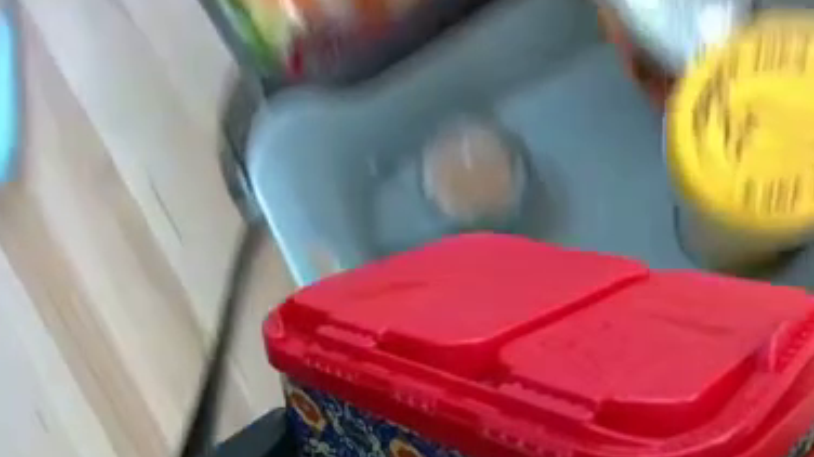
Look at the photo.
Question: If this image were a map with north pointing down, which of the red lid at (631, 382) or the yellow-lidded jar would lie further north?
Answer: The red lid.

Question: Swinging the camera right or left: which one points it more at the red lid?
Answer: Right.

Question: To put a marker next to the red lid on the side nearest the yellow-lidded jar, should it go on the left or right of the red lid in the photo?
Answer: Right.

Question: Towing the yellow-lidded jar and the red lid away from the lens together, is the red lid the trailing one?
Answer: Yes.

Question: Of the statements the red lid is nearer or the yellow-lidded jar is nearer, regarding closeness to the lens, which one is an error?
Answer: The yellow-lidded jar is nearer.

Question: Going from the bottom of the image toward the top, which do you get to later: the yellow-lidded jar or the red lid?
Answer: The yellow-lidded jar.

